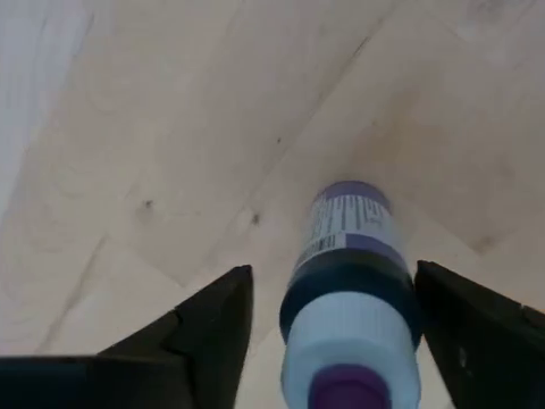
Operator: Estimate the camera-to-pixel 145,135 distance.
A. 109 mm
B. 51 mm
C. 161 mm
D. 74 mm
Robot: C. 161 mm
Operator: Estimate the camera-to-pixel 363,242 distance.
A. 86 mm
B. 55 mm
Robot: A. 86 mm
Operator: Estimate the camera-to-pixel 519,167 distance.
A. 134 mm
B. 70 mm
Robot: A. 134 mm
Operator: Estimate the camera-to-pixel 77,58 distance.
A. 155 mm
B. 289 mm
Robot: A. 155 mm
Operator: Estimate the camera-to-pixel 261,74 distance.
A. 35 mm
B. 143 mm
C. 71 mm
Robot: B. 143 mm
